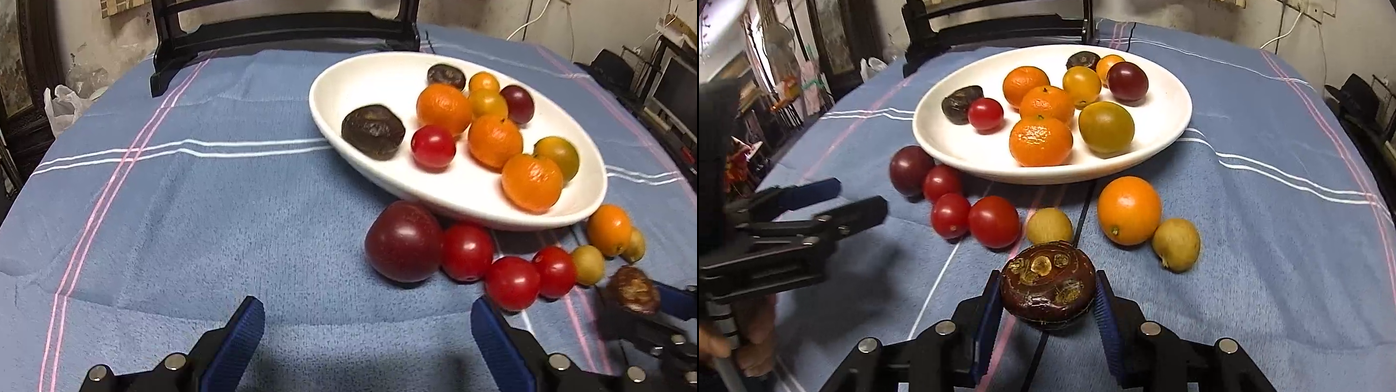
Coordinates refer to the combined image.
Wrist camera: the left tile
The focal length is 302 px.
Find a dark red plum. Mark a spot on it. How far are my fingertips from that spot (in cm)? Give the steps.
Where the fingertips would meet: pixel (366, 300), depth ≈ 13.1 cm
Dark red plum: pixel (404, 241), depth ≈ 13.4 cm
Ahead = object depth - fingertip depth = 13.4 - 13.1 = 0.3 cm
Right of the fingertips ≈ 1.7 cm
Down from the fingertips ≈ -2.6 cm
Total distance = √(ahead² + right² + down²) = √(0.3² + 1.7² + (-2.6)²) = 3.1 cm
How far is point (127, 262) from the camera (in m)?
0.140
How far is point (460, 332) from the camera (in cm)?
13.7
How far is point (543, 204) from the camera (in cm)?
16.9
